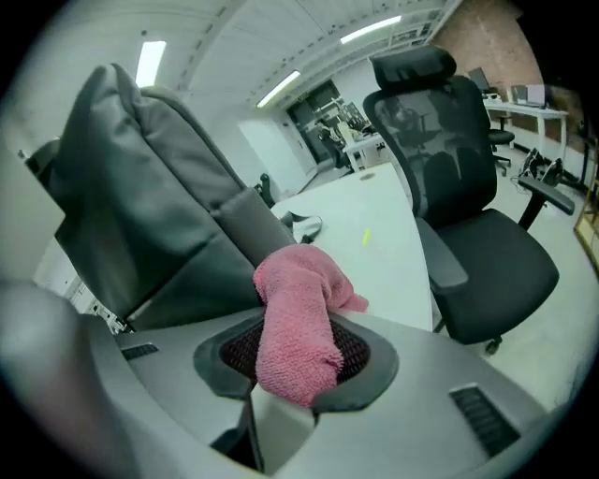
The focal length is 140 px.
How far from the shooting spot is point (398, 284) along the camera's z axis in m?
0.148

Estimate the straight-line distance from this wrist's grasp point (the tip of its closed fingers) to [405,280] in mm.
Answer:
147

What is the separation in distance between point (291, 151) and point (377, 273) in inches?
182.49

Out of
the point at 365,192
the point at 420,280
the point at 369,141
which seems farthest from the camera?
the point at 369,141

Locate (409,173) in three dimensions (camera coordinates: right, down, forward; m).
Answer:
(0.402, -0.229, 0.403)

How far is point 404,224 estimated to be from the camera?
0.690 ft

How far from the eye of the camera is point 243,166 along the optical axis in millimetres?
3320

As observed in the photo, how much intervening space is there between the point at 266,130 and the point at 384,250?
14.202 ft

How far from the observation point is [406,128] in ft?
1.107

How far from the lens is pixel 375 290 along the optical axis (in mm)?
159

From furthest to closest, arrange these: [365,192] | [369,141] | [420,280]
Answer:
[369,141]
[365,192]
[420,280]

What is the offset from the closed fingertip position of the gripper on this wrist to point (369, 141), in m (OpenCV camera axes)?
(0.741, -1.026, 1.079)

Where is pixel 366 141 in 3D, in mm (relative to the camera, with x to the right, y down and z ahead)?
(721, -995, 1220)

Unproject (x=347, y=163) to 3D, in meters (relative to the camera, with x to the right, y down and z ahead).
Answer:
(1.033, -1.513, 2.599)

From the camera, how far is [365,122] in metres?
1.085

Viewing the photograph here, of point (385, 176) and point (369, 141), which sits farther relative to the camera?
point (369, 141)

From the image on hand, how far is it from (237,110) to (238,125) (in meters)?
0.519

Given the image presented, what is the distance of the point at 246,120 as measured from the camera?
9.203ft

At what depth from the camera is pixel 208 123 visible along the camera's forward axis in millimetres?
2490

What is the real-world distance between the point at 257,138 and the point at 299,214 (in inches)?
141.72

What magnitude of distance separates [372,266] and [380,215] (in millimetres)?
127

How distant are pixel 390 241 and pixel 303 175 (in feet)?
14.650

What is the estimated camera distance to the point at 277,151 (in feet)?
11.410

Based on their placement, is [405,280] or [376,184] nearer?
[405,280]

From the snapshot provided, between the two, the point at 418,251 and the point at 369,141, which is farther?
the point at 369,141
